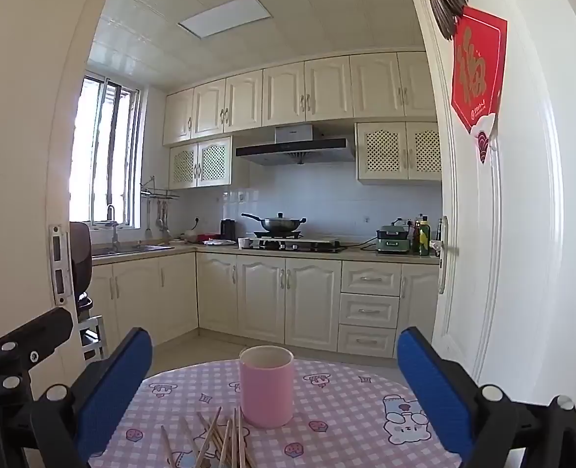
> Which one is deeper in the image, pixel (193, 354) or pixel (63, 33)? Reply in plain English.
The more distant is pixel (193, 354).
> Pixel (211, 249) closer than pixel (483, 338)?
no
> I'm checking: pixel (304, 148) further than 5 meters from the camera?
no
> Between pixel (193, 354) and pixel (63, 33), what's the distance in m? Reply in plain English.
Approximately 2.15 meters.
